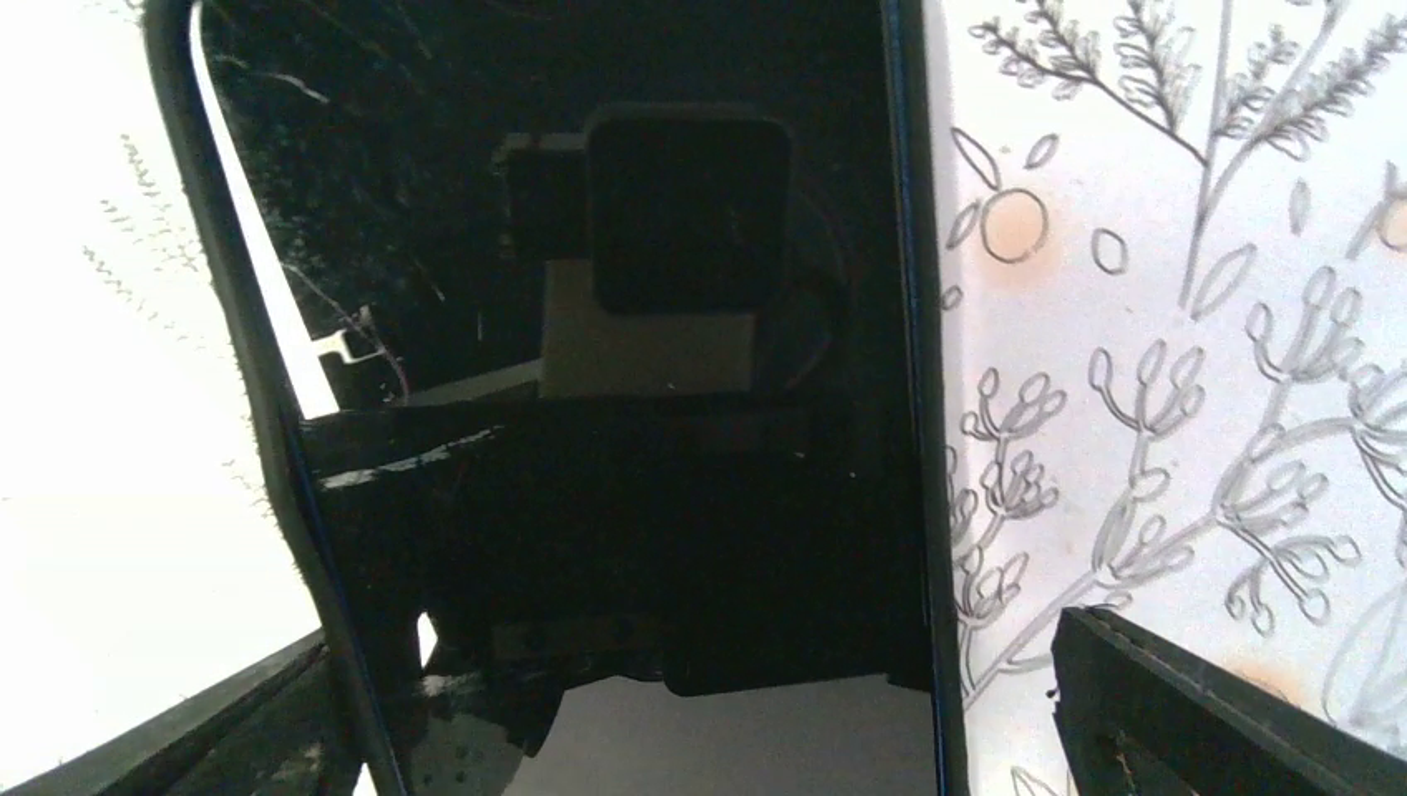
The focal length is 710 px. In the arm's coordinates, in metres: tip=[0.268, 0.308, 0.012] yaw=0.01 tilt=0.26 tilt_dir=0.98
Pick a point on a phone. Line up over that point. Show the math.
Phone: at (564, 211)
Going straight down, the gripper lands at: (715, 637)
Offset right in the picture ≈ -0.016 m
Offset up in the picture ≈ 0.058 m
Picture right, in the arm's axes = (cos(yaw), sin(yaw)) = (cos(0.01), sin(0.01)) = (1.000, 0.010)
Picture up, in the arm's axes = (-sin(yaw), cos(yaw)) = (-0.010, 1.000)
Move = offset right × picture right + offset up × picture up = -0.016 × (1.000, 0.010) + 0.058 × (-0.010, 1.000) = (-0.017, 0.058) m
Goal = tip + move = (0.268, 0.308) + (-0.017, 0.058) = (0.251, 0.366) m
Length of the move = √((-0.017)² + 0.058²) = 0.060 m
Already lined up (within 0.02 m)? 0.060 ≥ 0.02, so no
